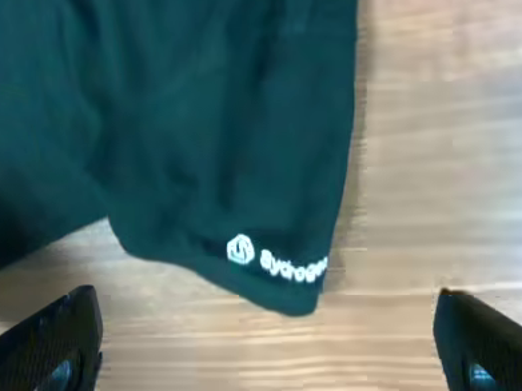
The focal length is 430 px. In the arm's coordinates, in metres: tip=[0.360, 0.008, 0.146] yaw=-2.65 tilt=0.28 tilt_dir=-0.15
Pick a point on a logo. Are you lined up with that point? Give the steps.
Logo: at (279, 266)
Spot straight below the gripper: (342, 142)
Error right in the image ≈ -0.036 m
Error up in the image ≈ -0.083 m
Image right, in the arm's axes = (cos(yaw), sin(yaw)) = (cos(-2.65), sin(-2.65)) = (-0.882, -0.472)
Image up, in the arm's axes = (-sin(yaw), cos(yaw)) = (0.472, -0.882)
Move = error right × image right + error up × image up = -0.036 × (-0.882, -0.472) + (-0.083) × (0.472, -0.882) = (-0.007, 0.090) m
Goal = tip + move = (0.360, 0.008) + (-0.007, 0.090) = (0.353, 0.098) m
Length of the move = √((-0.007)² + 0.090²) = 0.090 m
Lined up (within 0.02 m)? 0.090 ≥ 0.02, so no
